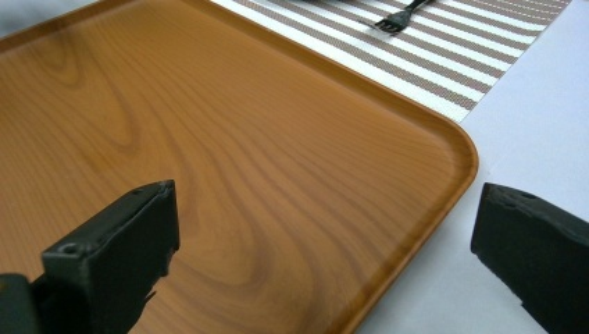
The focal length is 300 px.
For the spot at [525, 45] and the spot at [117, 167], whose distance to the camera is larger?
spot at [525, 45]
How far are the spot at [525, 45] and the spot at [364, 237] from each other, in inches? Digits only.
8.7
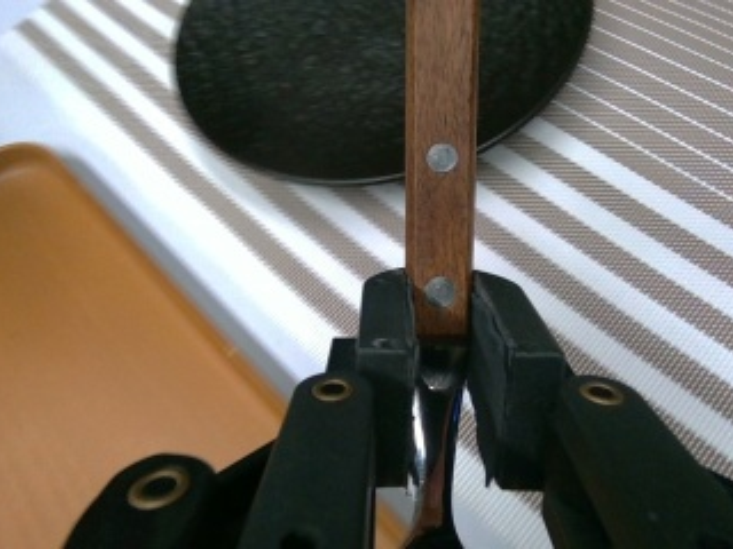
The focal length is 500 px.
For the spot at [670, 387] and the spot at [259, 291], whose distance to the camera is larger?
spot at [259, 291]
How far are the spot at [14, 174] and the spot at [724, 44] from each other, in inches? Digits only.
14.5
